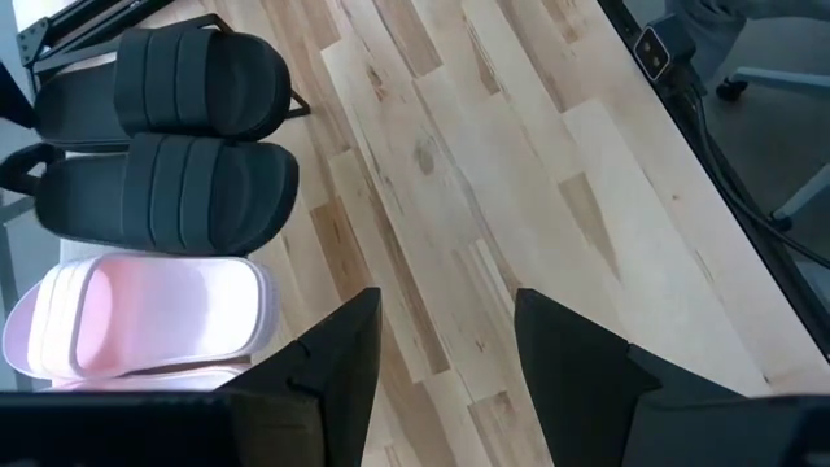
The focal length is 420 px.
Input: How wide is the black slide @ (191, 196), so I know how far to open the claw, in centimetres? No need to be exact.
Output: ~9 centimetres
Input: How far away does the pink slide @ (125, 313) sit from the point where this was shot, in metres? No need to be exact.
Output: ~0.33 metres
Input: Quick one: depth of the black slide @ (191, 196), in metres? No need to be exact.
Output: ~0.32 metres
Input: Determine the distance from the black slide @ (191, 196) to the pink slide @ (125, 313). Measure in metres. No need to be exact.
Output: ~0.11 metres
